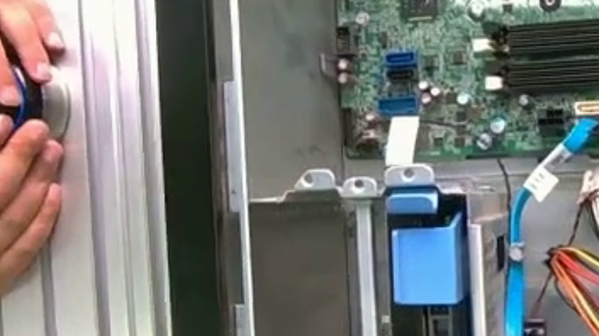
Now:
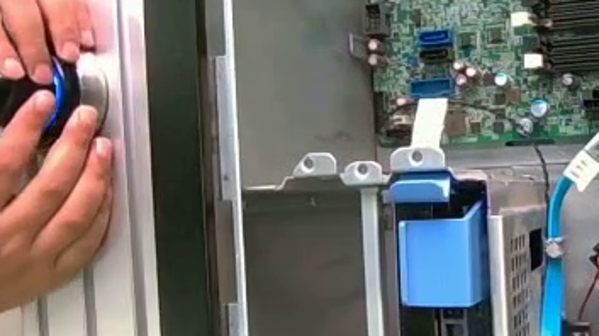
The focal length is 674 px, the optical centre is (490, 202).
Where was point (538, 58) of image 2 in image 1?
[498, 80]
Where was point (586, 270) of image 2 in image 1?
[538, 272]
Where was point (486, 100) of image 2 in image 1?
[448, 118]
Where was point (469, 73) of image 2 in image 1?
[433, 93]
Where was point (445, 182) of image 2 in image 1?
[433, 196]
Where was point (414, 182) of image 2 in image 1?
[407, 196]
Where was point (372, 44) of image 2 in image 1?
[342, 64]
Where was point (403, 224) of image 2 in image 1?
[395, 233]
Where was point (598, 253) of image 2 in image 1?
[551, 257]
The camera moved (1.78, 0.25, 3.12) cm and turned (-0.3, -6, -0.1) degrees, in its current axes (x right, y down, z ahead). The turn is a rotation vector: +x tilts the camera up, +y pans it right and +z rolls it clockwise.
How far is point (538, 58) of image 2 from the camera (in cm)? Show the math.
Same point in image 1: (498, 80)
Lens distortion: small
Corrected for the turn = (498, 80) rotated by (0.3, 6, 0.1) degrees = (569, 76)
Disparity in x = 569 - 538 = 31 px
Pixels from centre = 569 - 490 = 79 px
Depth = (focal length * move right - pixels from centre * move ahead) / disparity = (674 * 1.78 - 79 * 3.12) / 31 = (1199.72 - 246.48) / 31 = 953.24 / 31 = 30.7 cm
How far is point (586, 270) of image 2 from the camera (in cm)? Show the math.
Same point in image 1: (538, 272)
Lens distortion: small
Corrected for the turn = (538, 272) rotated by (0.3, 6, 0.1) degrees = (610, 269)
Disparity in x = 610 - 586 = 24 px
Pixels from centre = 610 - 490 = 120 px
Depth = (focal length * move right - pixels from centre * move ahead) / disparity = (674 * 1.78 - 120 * 3.12) / 24 = (1199.72 - 374.4) / 24 = 825.32 / 24 = 34.4 cm
